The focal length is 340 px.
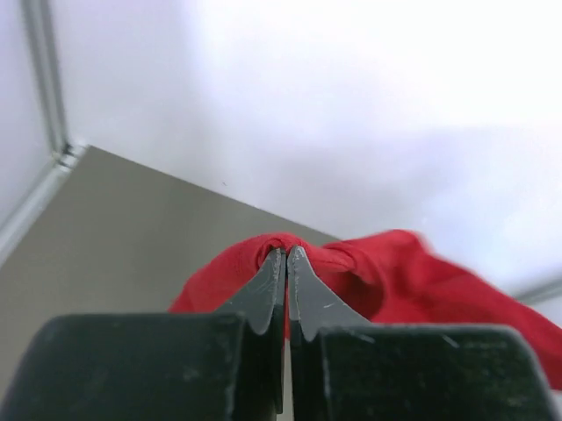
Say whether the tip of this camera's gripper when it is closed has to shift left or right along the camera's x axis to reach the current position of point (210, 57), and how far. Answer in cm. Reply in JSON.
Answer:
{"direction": "left", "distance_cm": 11.7}

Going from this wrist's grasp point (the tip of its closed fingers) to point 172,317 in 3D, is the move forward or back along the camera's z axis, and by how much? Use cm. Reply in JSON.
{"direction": "back", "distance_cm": 11.5}

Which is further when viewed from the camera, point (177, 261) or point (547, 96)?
point (177, 261)

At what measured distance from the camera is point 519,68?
1.553 feet

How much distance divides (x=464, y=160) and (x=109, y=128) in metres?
0.677

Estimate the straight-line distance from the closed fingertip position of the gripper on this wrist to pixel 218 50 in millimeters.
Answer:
462

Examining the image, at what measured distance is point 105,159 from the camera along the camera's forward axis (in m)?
0.717

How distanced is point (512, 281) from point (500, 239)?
21.1cm

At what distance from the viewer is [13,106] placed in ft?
1.758

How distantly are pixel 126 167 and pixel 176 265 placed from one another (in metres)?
0.247

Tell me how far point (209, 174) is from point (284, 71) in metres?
0.301

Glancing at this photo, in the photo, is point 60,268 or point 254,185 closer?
point 60,268

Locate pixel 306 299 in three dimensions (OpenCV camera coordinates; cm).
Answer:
(0.6, 2.3, 8.9)

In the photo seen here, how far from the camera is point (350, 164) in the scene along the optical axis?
65.8 centimetres

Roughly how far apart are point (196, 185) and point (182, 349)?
2.510 feet

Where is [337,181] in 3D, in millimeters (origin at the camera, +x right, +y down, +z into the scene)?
(106, -59, 701)

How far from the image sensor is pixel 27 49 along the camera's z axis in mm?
517

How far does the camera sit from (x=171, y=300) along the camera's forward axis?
617mm

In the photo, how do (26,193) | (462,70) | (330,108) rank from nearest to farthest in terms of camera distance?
(462,70), (330,108), (26,193)

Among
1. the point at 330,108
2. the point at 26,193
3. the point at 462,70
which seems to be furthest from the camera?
the point at 26,193

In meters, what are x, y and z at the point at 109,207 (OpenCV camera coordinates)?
(-0.343, -0.007, 0.664)

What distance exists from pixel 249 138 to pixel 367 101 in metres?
0.224

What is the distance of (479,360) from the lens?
3.1 centimetres

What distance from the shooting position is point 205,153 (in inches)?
27.30

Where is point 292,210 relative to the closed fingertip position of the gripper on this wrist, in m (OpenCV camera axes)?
(0.016, -0.019, 0.647)

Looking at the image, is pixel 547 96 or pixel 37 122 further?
pixel 37 122

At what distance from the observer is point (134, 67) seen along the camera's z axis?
56.0cm
